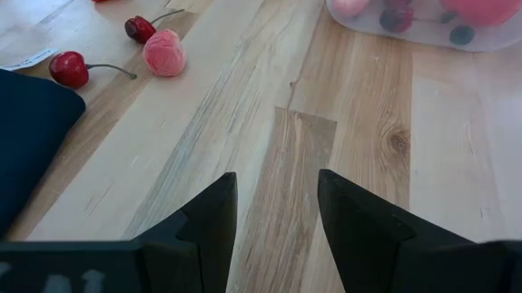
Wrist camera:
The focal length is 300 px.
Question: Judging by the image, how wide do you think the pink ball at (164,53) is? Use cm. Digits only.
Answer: 2.6

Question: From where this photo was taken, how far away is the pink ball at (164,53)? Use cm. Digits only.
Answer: 19.7

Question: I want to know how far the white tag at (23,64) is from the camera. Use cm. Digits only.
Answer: 20.6

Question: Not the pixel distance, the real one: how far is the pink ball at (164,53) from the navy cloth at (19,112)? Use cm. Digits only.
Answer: 9.1

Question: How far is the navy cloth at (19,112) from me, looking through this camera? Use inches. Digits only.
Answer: 6.6

